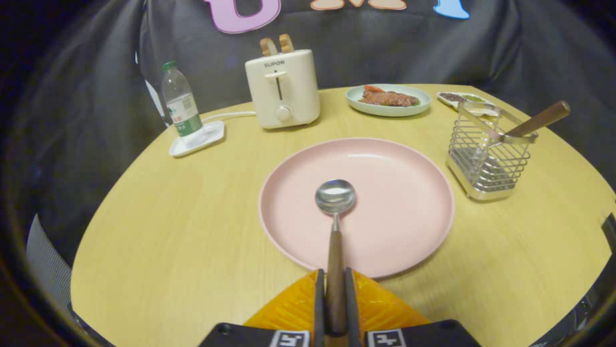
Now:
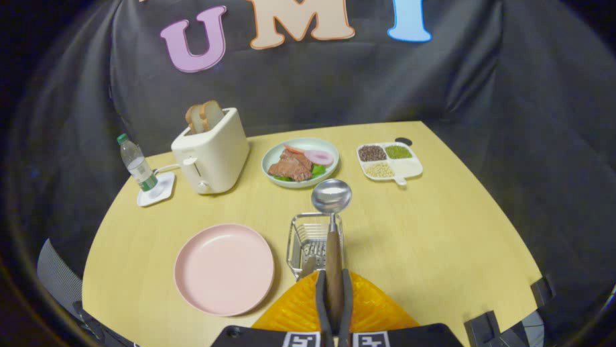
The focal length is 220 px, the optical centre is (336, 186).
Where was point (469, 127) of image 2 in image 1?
[508, 95]
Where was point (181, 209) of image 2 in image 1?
[239, 150]
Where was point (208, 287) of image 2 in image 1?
[326, 225]
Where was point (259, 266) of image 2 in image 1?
[405, 181]
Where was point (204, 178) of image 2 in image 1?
[286, 102]
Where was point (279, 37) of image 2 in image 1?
[339, 2]
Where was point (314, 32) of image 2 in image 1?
[371, 1]
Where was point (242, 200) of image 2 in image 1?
[333, 131]
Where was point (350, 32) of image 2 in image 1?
[403, 5]
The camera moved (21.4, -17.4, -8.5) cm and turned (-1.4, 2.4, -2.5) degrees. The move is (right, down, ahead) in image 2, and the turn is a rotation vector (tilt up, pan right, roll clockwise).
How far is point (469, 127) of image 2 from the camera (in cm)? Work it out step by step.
Match in image 1: (508, 95)
Lens distortion: too large to triangulate
Depth by eye ≈ 80.0 cm
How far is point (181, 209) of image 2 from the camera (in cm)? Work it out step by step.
Match in image 1: (239, 150)
Lens distortion: too large to triangulate
Depth by eye ≈ 47.3 cm
